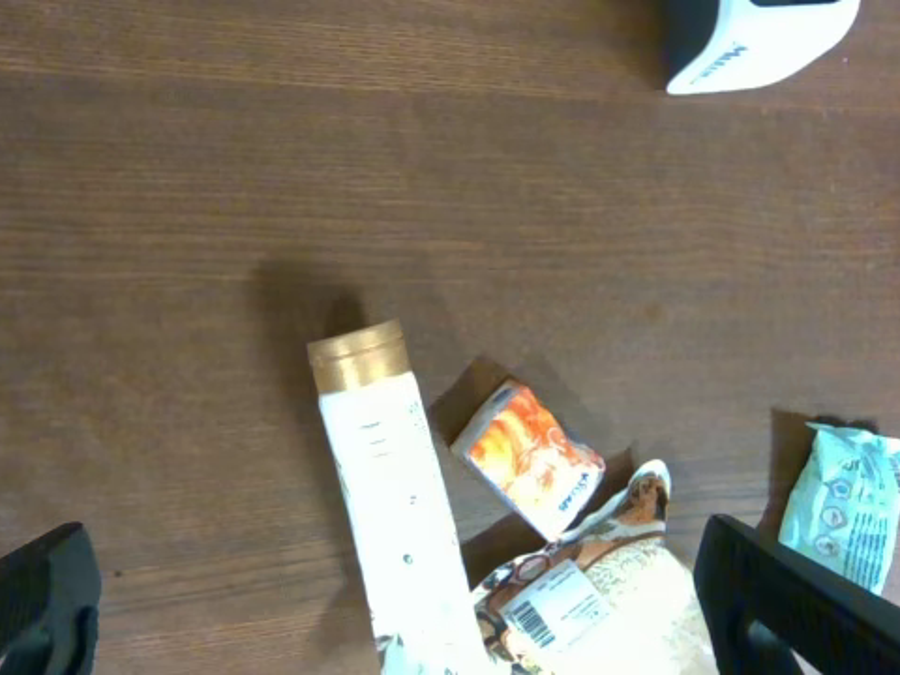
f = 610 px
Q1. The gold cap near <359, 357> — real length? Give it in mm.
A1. About 45 mm.

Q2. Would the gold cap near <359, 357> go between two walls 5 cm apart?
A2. Yep.

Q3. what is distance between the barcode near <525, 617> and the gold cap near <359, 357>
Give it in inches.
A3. About 6.6 in.

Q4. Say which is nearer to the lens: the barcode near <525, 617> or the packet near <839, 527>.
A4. The barcode.

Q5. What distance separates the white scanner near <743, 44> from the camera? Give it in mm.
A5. About 316 mm.

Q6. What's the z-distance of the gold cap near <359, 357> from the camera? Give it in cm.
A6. About 28.7 cm.

